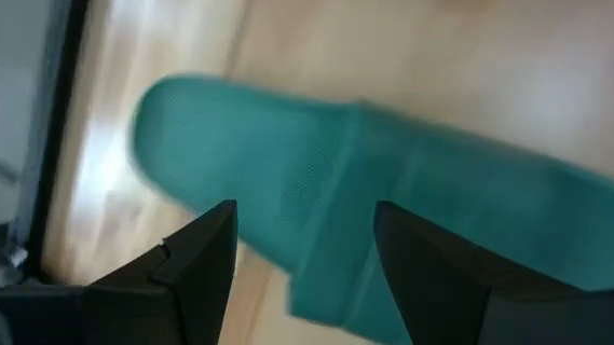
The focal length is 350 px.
What is the fingertip distance to the teal slide near (345,199)?
Answer:
about 37 millimeters
